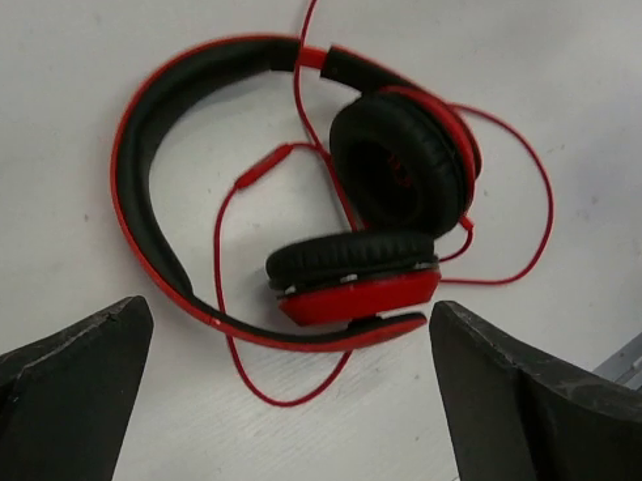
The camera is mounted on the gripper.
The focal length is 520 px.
Measured from the camera, pixel (54, 96) is 280 millimeters away.
distance from pixel (560, 382) to pixel (190, 173) is roughly 252 millimeters
Pixel (633, 145) lies at roughly 424 millimeters from the camera.
Of pixel (560, 382) and pixel (241, 345), the one sitting further away is pixel (241, 345).
In this photo, of pixel (9, 398) and pixel (190, 173), the more distant one is pixel (190, 173).
Pixel (56, 15) sits 288 millimeters from the camera.
